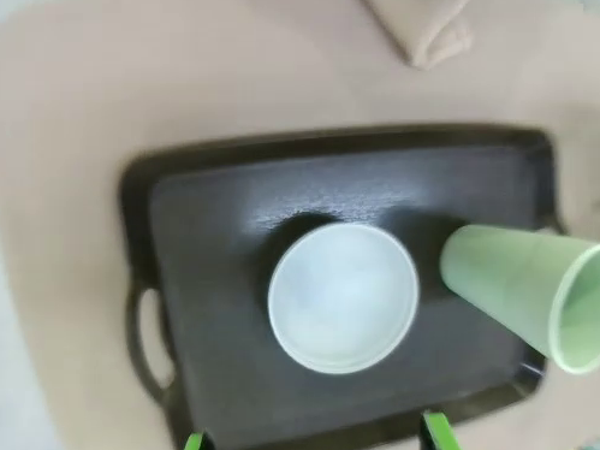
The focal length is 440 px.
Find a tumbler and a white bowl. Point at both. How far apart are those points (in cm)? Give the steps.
Tumbler: at (535, 297), depth: about 25.8 cm
White bowl: at (343, 297), depth: about 36.6 cm
Difference in the image plane: about 11.7 cm
Depth difference = 36.6 - 25.8 = 10.8 cm
Straight-line distance = sqrt(difference in the image plane^2 + depth difference^2) = sqrt(11.7^2 + 10.8^2) = 15.9 cm
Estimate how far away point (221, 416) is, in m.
0.378
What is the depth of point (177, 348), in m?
0.351
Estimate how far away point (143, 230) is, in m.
0.320
